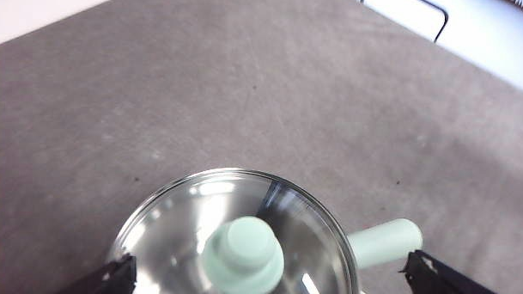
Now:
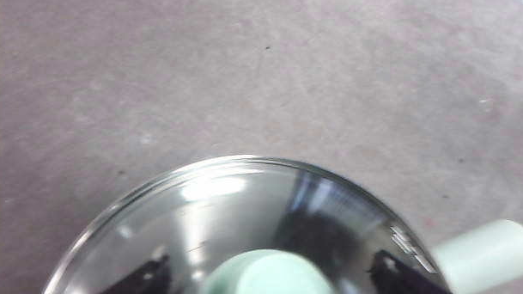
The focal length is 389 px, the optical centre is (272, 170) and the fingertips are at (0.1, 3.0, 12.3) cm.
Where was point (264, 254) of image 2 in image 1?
[243, 217]
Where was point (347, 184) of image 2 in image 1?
[301, 190]
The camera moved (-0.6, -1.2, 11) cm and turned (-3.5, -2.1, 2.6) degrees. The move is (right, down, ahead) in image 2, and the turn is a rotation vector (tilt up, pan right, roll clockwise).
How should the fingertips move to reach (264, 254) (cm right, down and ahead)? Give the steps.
Same point in image 1: (243, 217)
Lens distortion: small
Without the rotation = (243, 217) rotated by (3.5, 2.1, -2.6) degrees = (259, 194)
Shift in y = 194 − 254 = -60 px
Pixels from centre = 194 − 170 = 24 px
Depth = (focal length × move down − pixels from centre × move ahead) / shift = (389 × (-1.2) − 24 × 11) / (-60) = (-466.8 − 264) / (-60) = -730.8 / (-60) = 12.2 cm
Right of the camera = (x − centre x) × depth / focal length = (264 − 272) × 12.2 / 389 = -0.3 cm
Down from the camera = (y − centre y) × depth / focal length = (254 − 170) × 12.2 / 389 = 2.6 cm
From the fingertips = (right, down, depth) − fingertips = (-0.3, 2.6, 12.2) − (0.1, 3.0, 12.3) = (-0.4, -0.4, -0.1) cm
Between the fingers? yes
